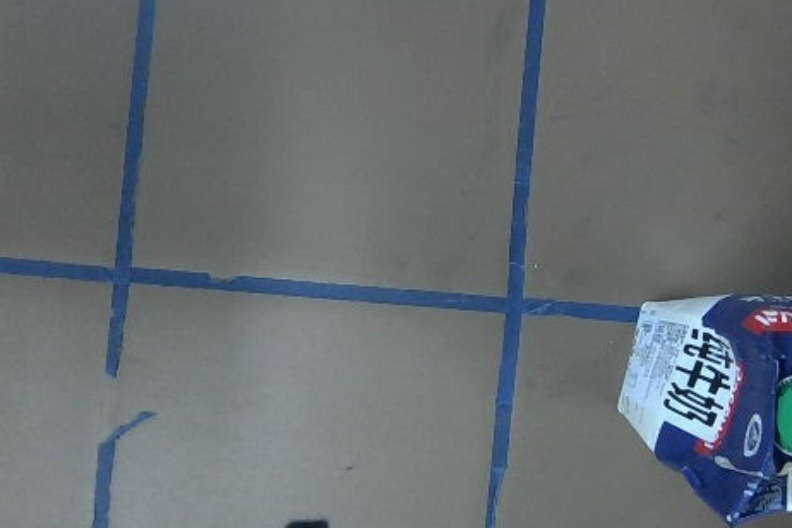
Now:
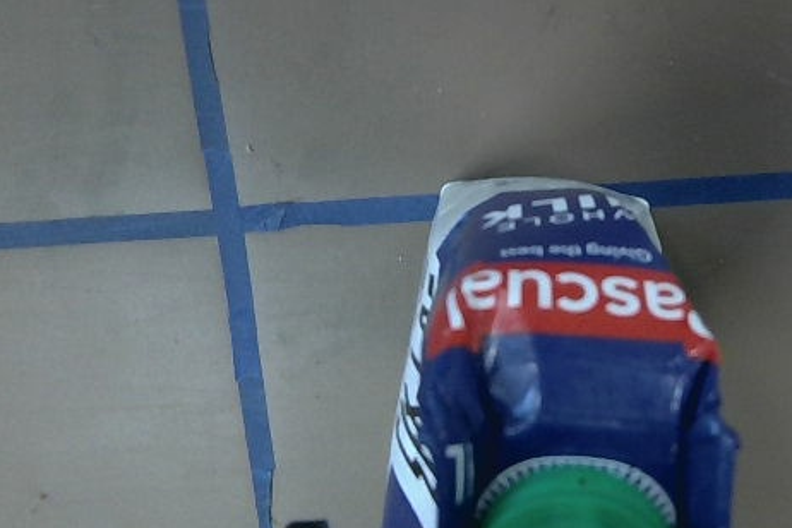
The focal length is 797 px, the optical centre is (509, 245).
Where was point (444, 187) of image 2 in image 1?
[645, 304]
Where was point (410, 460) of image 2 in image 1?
[684, 413]
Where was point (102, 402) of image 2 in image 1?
[407, 407]
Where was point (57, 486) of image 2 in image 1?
[362, 461]
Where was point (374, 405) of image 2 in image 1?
[577, 433]
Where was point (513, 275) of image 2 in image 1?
[781, 312]
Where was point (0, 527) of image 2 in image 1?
[315, 485]
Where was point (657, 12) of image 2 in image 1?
[774, 226]
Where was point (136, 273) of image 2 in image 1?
[451, 329]
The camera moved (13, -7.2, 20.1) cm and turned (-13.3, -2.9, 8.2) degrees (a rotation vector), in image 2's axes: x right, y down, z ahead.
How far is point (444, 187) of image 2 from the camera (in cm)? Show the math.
In image 1: (645, 304)
Lens distortion: small
Corrected for the turn = (645, 304) rotated by (13.3, 2.9, -8.2) degrees = (683, 94)
Disparity in x = 683 - 444 = 239 px
Pixels from centre = 683 - 509 = 174 px
Depth = (focal length · move right - pixels from centre · move ahead) / disparity = (797 · 13 - 174 · 20.1) / 239 = (10361 - 3497.4) / 239 = 6863.6 / 239 = 28.7 cm
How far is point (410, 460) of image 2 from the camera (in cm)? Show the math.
In image 1: (684, 413)
Lens distortion: small
Corrected for the turn = (684, 413) rotated by (13.3, 2.9, -8.2) degrees = (732, 198)
Disparity in x = 732 - 410 = 322 px
Pixels from centre = 732 - 509 = 223 px
Depth = (focal length · move right - pixels from centre · move ahead) / disparity = (797 · 13 - 223 · 20.1) / 322 = (10361 - 4482.3) / 322 = 5878.7 / 322 = 18.3 cm
